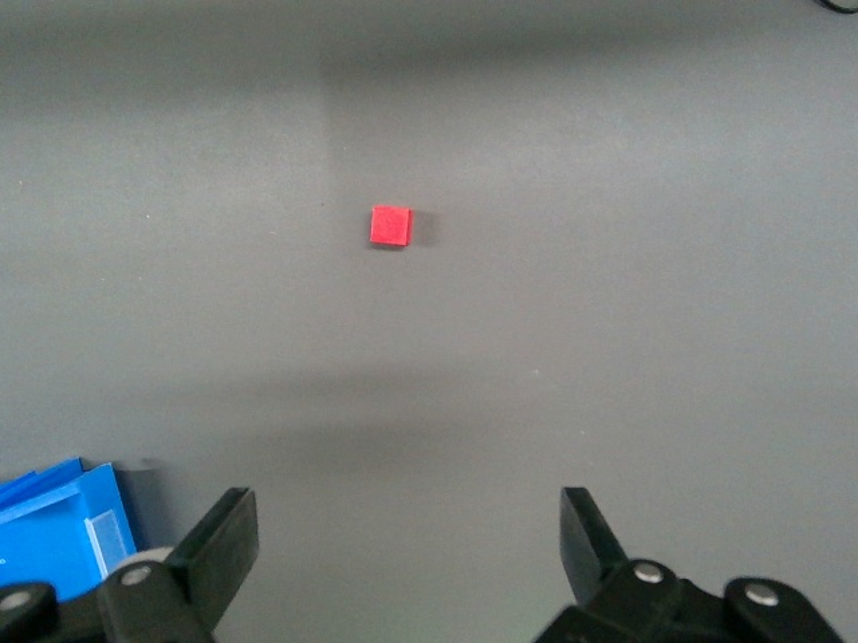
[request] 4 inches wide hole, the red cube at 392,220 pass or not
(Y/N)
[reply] Y
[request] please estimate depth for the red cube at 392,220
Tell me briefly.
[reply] Estimated at 20.8 inches.
